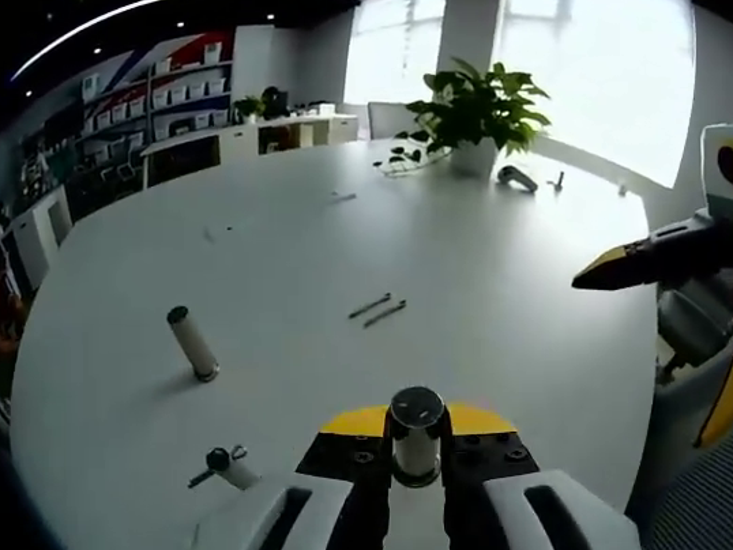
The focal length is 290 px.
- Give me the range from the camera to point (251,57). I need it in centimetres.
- Relative to the camera, point (251,57) sits at a depth of 364.9cm.
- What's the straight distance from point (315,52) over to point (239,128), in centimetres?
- The Euclidean distance from point (315,52) to point (239,128) measures 290.4cm.
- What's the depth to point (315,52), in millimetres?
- The depth of point (315,52) is 3839mm.
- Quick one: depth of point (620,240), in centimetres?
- Point (620,240) appears at a camera distance of 48.1cm.
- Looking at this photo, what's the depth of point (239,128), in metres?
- Relative to the camera, point (239,128) sits at a depth of 2.291m.
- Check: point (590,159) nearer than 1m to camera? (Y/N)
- N.
